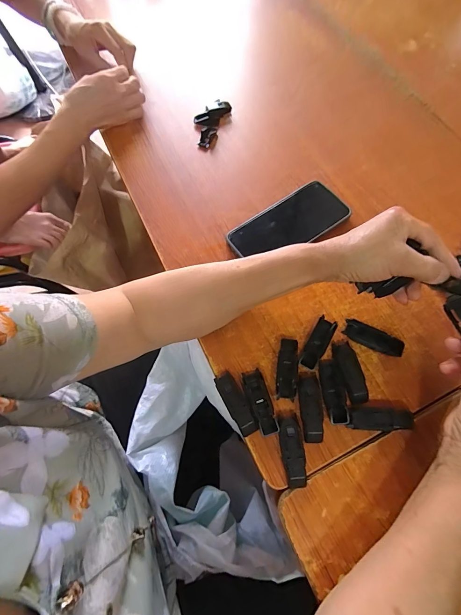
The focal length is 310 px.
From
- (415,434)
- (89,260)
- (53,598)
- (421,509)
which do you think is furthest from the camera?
(89,260)

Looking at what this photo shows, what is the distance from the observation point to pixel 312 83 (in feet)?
1.805

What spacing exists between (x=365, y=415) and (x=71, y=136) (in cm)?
53.7

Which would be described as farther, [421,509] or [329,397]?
[329,397]

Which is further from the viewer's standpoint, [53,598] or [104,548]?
[104,548]

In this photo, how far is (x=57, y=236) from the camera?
682 mm

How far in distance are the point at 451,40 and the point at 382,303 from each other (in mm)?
607

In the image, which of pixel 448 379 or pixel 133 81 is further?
pixel 133 81

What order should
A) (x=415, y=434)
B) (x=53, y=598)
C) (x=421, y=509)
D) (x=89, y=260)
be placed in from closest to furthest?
(x=53, y=598)
(x=421, y=509)
(x=415, y=434)
(x=89, y=260)

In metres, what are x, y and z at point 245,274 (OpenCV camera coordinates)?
(0.016, -0.034, 0.321)

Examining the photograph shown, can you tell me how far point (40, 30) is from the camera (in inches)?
51.88

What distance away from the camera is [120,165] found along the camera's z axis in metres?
0.475

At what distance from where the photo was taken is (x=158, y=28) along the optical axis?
931mm

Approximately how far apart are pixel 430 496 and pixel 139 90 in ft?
2.104

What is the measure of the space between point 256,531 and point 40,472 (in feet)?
1.054

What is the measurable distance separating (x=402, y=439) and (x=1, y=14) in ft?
6.067

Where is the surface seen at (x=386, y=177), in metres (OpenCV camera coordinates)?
(0.235, -0.195, 0.464)

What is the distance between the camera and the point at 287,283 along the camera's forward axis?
0.324 m

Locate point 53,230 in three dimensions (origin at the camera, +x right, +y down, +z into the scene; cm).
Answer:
(-38.9, -16.9, 67.7)

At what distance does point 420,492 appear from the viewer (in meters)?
0.268

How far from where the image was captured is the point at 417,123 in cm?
50.7

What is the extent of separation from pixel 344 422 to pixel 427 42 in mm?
732

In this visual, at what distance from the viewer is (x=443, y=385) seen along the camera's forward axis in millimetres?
341
